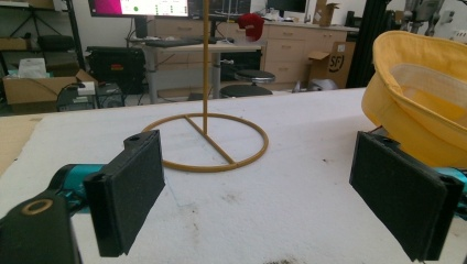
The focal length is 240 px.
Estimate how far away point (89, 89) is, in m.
1.400
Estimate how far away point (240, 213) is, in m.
0.181
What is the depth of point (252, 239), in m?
0.160
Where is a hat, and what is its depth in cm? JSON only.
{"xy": [250, 21], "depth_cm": 172.0}
